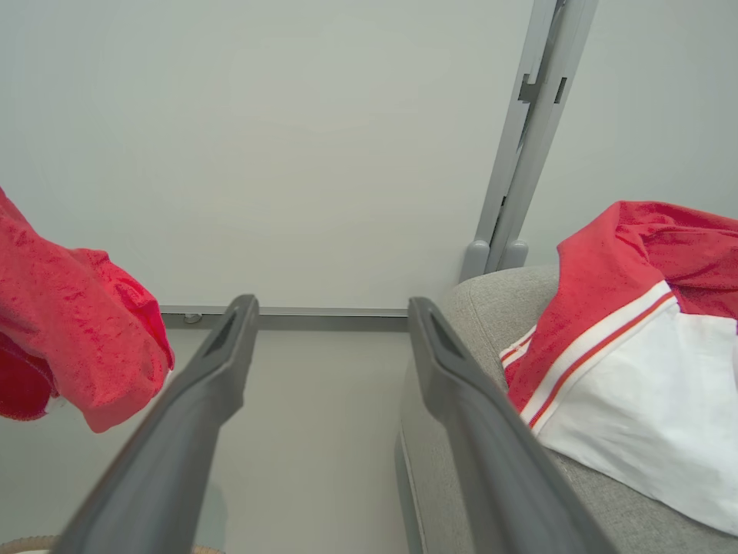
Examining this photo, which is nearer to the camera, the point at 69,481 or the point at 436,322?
the point at 436,322

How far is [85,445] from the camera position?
543 mm

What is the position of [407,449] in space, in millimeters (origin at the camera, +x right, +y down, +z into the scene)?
(47, 213, 473)

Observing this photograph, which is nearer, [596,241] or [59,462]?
[596,241]

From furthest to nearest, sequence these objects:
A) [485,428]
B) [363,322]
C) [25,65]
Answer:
[363,322]
[25,65]
[485,428]

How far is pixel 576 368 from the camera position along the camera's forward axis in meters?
0.249

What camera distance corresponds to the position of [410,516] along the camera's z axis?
530mm

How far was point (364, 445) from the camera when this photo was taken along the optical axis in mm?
611

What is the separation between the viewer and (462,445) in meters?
0.075

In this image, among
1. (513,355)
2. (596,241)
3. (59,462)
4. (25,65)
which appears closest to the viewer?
(596,241)

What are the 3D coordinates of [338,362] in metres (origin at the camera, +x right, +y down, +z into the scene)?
(-0.061, 0.171, 0.751)

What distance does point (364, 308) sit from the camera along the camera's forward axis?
77.3 cm

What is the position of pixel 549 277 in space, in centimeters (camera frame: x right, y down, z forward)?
(18.0, 0.1, 40.5)

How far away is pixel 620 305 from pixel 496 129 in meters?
0.428

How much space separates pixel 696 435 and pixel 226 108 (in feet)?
1.964

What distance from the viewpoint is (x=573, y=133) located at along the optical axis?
24.25 inches

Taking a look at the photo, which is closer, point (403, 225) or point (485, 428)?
point (485, 428)

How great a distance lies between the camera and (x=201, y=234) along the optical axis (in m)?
0.641

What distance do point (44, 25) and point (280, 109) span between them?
0.334m

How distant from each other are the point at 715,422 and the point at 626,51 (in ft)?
1.767

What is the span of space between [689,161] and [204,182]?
0.789 m

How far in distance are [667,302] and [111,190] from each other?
2.333 feet

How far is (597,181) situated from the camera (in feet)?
2.184
